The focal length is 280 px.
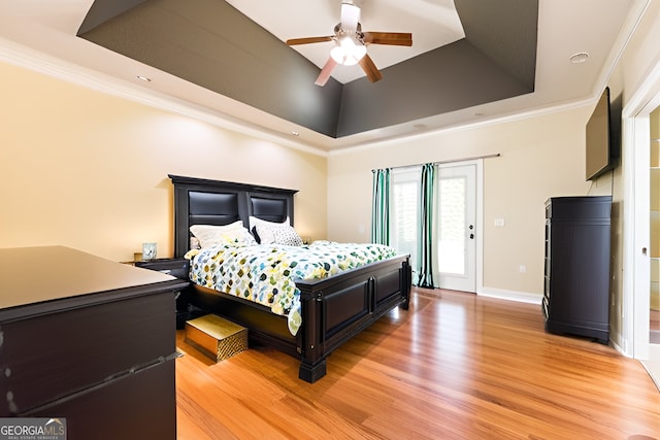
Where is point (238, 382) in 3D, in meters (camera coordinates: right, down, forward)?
(-0.66, 1.18, 2.03)

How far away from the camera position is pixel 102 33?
2.39 meters

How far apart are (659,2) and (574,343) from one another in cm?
270

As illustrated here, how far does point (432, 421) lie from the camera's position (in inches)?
64.4

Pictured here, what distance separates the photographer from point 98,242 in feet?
9.80

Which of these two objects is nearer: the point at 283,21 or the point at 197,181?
the point at 283,21

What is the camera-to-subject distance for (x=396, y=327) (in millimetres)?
3045

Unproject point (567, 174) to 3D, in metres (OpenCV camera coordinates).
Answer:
(3.08, -0.59, 3.62)

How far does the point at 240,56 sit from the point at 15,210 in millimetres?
2626

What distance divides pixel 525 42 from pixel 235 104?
325cm

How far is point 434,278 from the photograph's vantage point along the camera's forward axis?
454cm

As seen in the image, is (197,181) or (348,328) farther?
(197,181)

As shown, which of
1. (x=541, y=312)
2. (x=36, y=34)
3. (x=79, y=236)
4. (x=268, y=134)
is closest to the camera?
(x=36, y=34)

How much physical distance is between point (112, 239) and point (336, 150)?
4.09m

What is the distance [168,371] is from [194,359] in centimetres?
177

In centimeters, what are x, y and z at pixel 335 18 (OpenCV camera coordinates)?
(6, -220, 305)

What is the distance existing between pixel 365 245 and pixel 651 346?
8.36 feet

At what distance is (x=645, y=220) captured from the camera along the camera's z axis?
2.24 m

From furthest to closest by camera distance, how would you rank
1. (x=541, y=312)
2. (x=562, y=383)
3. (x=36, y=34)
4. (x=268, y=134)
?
(x=268, y=134)
(x=541, y=312)
(x=36, y=34)
(x=562, y=383)

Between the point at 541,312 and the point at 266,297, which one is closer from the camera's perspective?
the point at 266,297

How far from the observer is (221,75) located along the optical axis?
321 centimetres

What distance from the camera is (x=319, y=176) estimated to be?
5.78 meters

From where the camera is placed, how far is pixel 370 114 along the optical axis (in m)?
4.42
